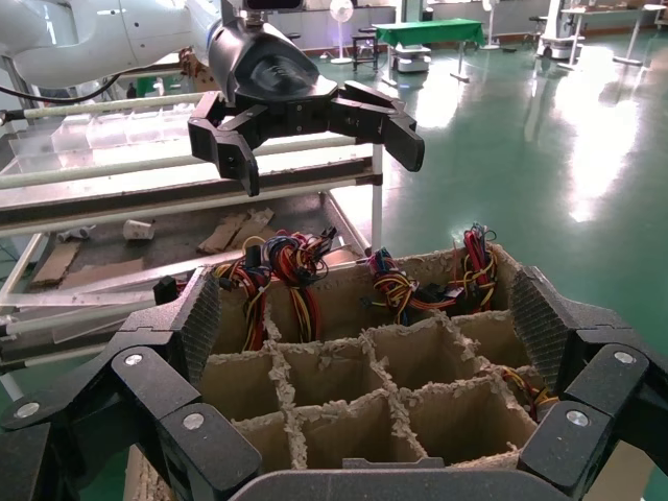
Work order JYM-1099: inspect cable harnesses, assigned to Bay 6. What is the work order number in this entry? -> JYM-1099
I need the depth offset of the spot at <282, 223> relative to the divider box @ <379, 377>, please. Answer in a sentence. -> That's about 1.26 m.
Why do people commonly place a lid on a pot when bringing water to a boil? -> A lid traps heat so that the water boils sooner.
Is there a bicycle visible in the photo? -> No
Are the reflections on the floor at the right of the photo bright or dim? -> Bright
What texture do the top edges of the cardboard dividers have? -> Rough and torn
